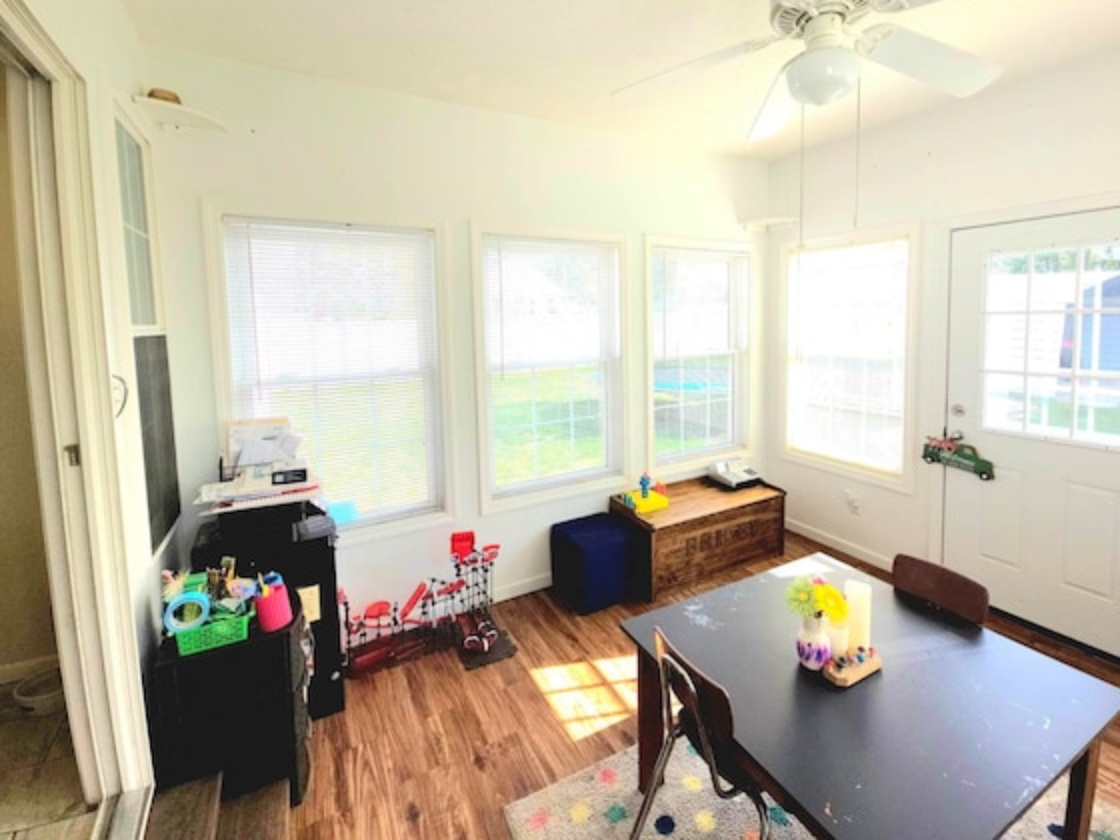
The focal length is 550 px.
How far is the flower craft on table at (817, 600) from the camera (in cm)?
141.7
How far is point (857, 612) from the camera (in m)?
1.47
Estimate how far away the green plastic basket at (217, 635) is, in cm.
165.8
